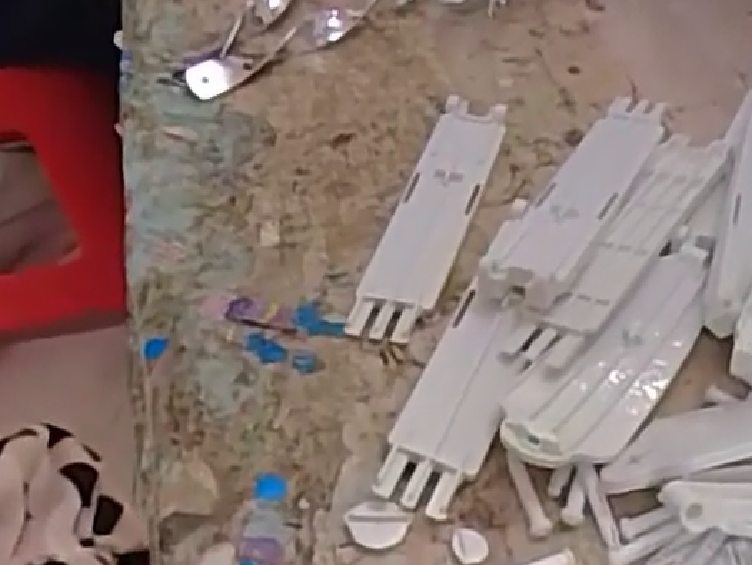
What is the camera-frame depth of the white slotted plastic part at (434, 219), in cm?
52.3
